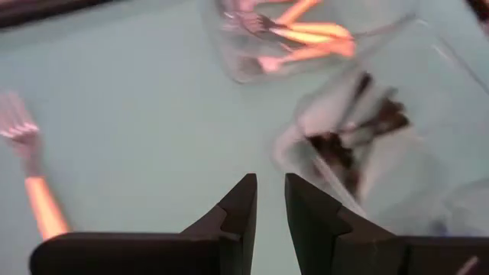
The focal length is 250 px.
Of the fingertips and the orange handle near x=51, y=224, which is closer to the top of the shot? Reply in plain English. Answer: The fingertips are nearer the top of the shot than the orange handle near x=51, y=224.
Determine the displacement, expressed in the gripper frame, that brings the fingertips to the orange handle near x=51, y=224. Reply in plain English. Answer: The TCP reaches the orange handle near x=51, y=224 after a tool-frame translation of 7.6 inches left, 3.8 inches down and 3.6 inches forward.
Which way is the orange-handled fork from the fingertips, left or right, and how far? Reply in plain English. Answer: The TCP must translate sideways to align with the orange-handled fork, by 9.6 inches left.
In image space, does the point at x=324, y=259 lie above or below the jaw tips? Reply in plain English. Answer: The point at x=324, y=259 appears below the jaw tips in the picture.
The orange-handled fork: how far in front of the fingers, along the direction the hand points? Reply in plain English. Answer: The fingertips would come level with the orange-handled fork after a forward move of 5.6 inches.
